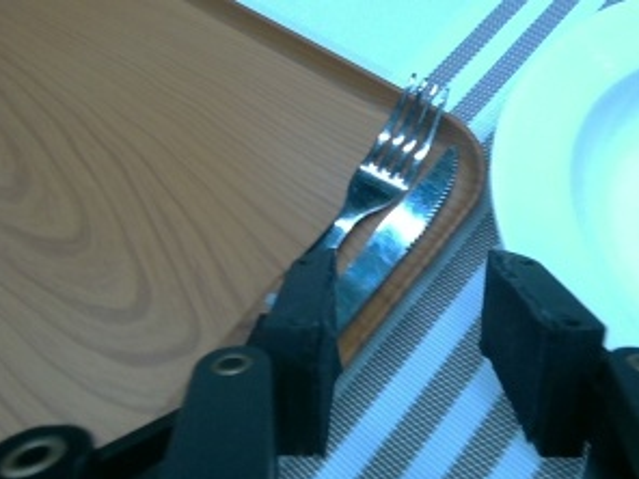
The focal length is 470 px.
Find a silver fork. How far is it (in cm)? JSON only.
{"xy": [385, 175], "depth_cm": 20.3}
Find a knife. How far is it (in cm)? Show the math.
Position in the image: (396, 236)
Opposite edges: (379, 224), (409, 249)
Apparent span = √((409 - 379)² + (249 - 224)²) = 39 px
Physical span ≈ 1.6 cm
Depth = focal length × physical span / apparent span = 470 × 1.6 / 39 = 19.3 cm
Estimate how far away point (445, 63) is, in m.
0.238
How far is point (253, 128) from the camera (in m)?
0.224
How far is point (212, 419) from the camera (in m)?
0.056
